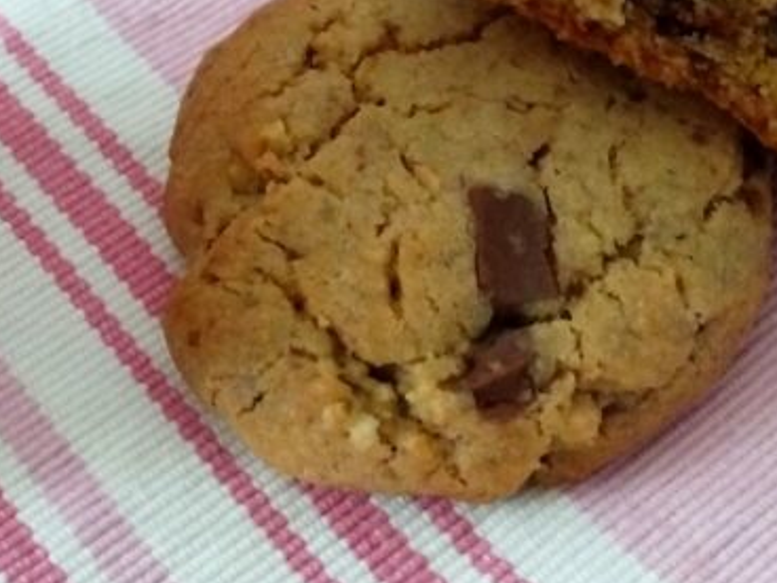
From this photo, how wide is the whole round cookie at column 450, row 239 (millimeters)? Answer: about 67 mm
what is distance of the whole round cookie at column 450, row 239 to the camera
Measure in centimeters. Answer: about 33.9 cm
